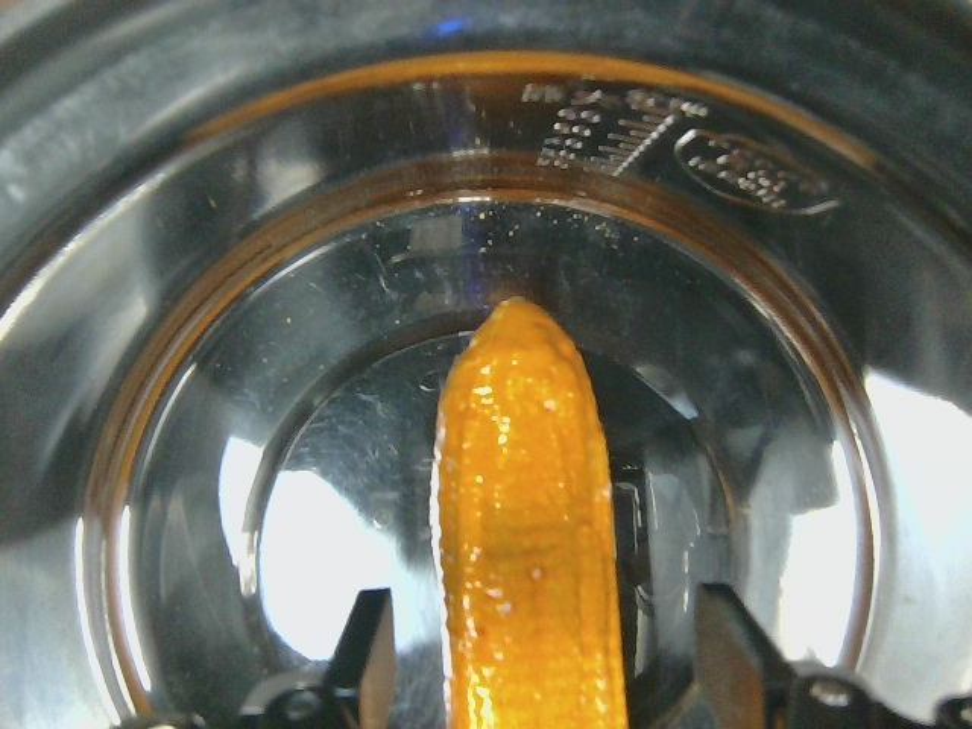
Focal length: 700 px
Input: What's the camera's distance to the corn @ [523, 518]? (in inches)
Output: 5.7 inches
Input: how do i move the hand so it points straight at the corn @ [523, 518], left/right and up/down
(in inches)
Output: left 0.2 inches, up 1.1 inches
